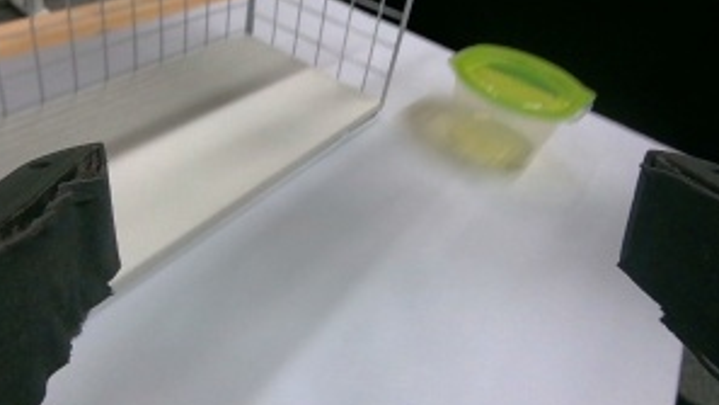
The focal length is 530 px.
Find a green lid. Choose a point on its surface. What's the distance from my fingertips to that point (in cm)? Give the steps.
Where the fingertips would meet: pixel (367, 178), depth ≈ 11.2 cm
Green lid: pixel (516, 81), depth ≈ 41.5 cm
Ahead = object depth - fingertip depth = 41.5 - 11.2 = 30.3 cm
Right of the fingertips ≈ 14.8 cm
Down from the fingertips ≈ -5.9 cm
Distance = sqrt(ahead^2 + right^2 + down^2) = sqrt(30.3^2 + 14.8^2 + (-5.9)^2) = 34.2 cm
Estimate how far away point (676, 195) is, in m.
0.08
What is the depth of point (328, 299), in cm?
28.6
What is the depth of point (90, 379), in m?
0.23
